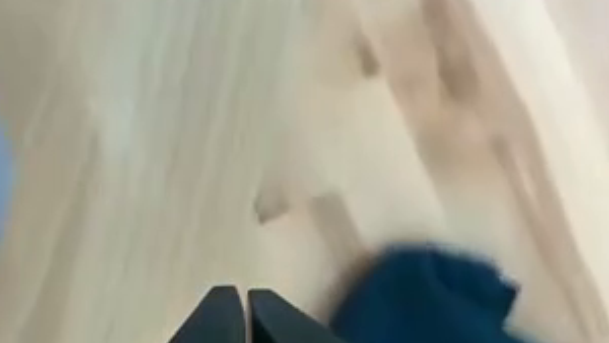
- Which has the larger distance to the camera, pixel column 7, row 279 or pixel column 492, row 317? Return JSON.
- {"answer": "pixel column 492, row 317"}
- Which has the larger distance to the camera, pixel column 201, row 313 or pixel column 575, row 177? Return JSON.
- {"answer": "pixel column 575, row 177"}
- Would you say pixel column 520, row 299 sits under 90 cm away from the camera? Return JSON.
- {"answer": true}
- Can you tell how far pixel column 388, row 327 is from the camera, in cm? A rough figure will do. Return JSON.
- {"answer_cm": 33}
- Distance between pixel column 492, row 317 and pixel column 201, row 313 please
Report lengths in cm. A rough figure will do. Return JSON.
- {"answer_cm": 27}
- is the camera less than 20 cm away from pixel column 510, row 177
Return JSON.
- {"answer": false}
